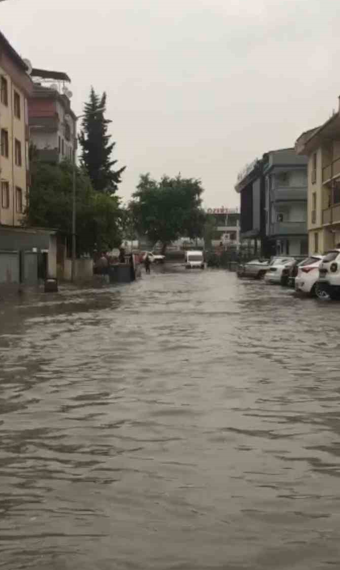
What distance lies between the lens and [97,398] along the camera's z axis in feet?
31.9

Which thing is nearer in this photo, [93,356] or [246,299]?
[93,356]

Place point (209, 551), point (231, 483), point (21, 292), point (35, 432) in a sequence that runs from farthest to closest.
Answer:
1. point (21, 292)
2. point (35, 432)
3. point (231, 483)
4. point (209, 551)

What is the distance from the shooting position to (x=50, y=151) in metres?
67.7

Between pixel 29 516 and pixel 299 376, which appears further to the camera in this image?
pixel 299 376

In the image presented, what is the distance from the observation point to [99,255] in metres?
68.3

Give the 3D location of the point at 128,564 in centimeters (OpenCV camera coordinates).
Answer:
(-21, 143, 450)

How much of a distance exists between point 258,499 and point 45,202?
4749 centimetres

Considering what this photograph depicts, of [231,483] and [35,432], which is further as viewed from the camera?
[35,432]

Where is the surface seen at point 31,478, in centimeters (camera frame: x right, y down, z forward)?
(-99, 137, 627)

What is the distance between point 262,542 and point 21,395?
567 centimetres

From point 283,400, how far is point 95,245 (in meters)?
47.3

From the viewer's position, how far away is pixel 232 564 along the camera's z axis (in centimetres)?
448

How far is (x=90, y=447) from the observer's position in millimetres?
7222

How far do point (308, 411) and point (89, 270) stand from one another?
5361 cm

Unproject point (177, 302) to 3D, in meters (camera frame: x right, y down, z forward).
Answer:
(0.24, 0.59, 30.23)

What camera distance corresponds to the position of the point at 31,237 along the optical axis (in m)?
42.0

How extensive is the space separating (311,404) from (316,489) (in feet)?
11.0

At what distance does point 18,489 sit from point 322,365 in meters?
7.27

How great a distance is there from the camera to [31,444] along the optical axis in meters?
7.41

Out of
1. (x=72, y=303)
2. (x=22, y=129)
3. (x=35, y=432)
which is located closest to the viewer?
(x=35, y=432)

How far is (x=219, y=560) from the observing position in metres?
4.54

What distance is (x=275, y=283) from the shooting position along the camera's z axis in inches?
1824
